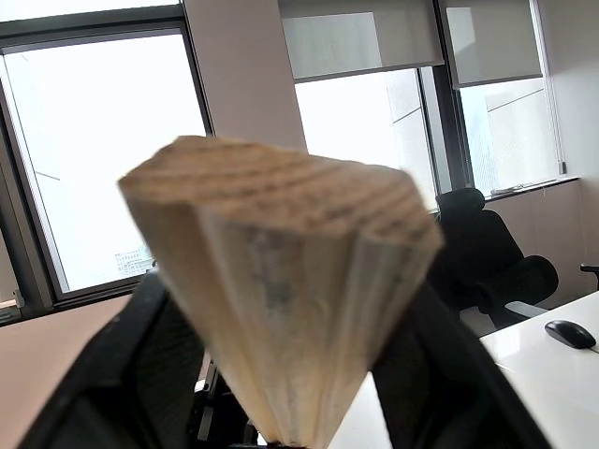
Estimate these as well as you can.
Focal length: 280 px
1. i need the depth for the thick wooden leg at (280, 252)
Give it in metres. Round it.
It's 0.05 metres away.
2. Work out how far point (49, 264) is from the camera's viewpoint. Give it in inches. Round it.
Maybe 54 inches.
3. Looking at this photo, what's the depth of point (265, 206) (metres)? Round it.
Approximately 0.05 metres.
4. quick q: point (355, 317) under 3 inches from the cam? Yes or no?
Yes.
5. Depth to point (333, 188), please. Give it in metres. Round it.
About 0.06 metres.
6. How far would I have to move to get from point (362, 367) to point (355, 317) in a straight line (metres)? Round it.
Best guess: 0.02 metres.
